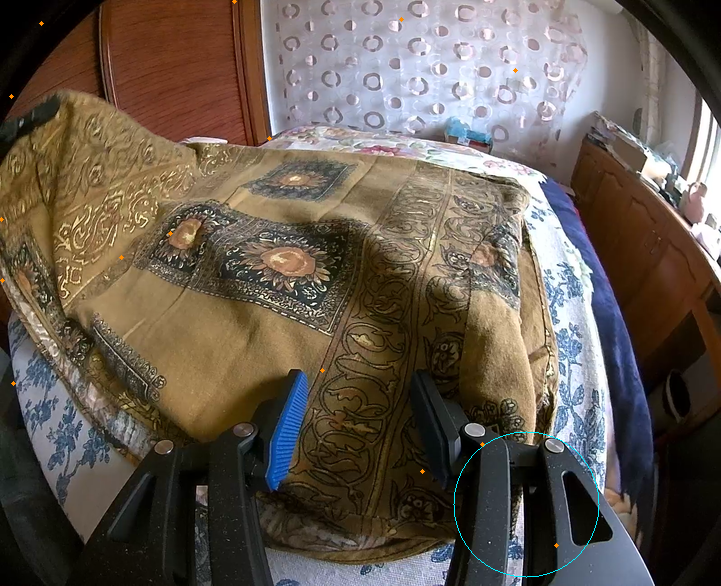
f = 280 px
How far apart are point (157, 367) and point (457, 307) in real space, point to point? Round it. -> Roughly 0.16m
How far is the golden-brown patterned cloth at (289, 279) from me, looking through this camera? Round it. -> Roughly 0.17m
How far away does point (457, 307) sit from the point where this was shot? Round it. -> Roughly 0.14m
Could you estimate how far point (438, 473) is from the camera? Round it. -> Roughly 0.07m
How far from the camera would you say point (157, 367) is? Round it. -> Roughly 0.12m
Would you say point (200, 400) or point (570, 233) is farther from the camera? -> Point (570, 233)
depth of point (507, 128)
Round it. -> Roughly 1.41m
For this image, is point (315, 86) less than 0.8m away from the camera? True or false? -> False
